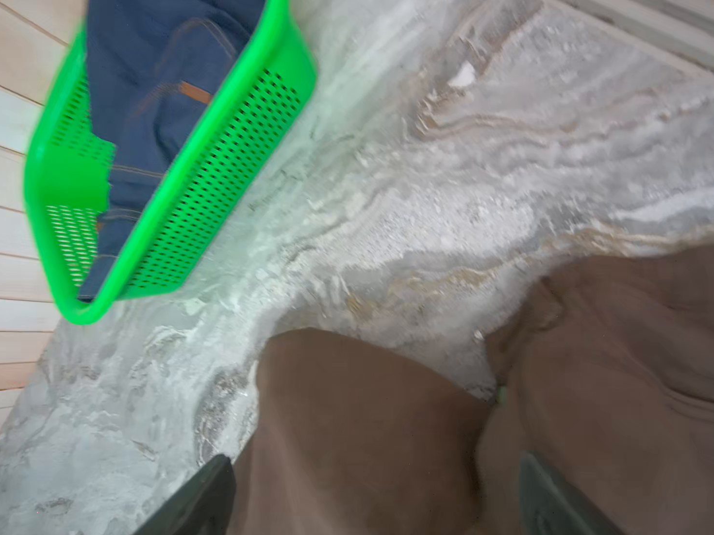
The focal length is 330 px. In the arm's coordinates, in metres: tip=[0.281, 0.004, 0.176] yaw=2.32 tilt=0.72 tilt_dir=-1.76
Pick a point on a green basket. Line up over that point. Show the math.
Green basket: pixel (266, 89)
Going straight down, the gripper lands at: (472, 377)
Offset right in the picture ~ -0.151 m
Offset up in the picture ~ 0.224 m
Picture right, in the arm's axes = (cos(yaw), sin(yaw)) = (cos(2.32), sin(2.32)) = (-0.681, 0.732)
Picture up, in the arm's axes = (-sin(yaw), cos(yaw)) = (-0.732, -0.681)
Move = offset right * picture right + offset up * picture up = -0.151 * (-0.681, 0.732) + 0.224 * (-0.732, -0.681) = (-0.061, -0.263) m
New position = tip + move = (0.281, 0.004) + (-0.061, -0.263) = (0.220, -0.259) m
Length of the move = sqrt((-0.061)**2 + (-0.263)**2) = 0.270 m
Lined up already (within 0.02 m)? 0.270 >= 0.02, so no
